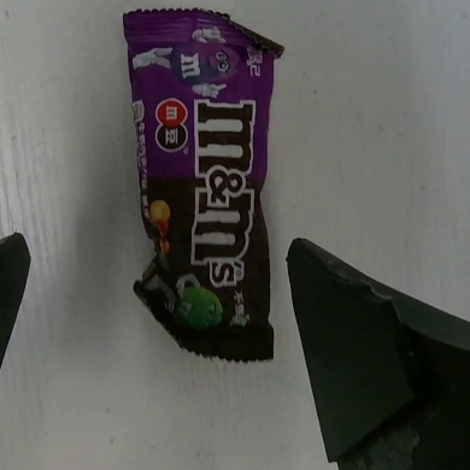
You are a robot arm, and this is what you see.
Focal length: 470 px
Operator: Distance, please: fingertips to the purple packet near x=200, y=213.
Robot: 28 mm from the fingertips.
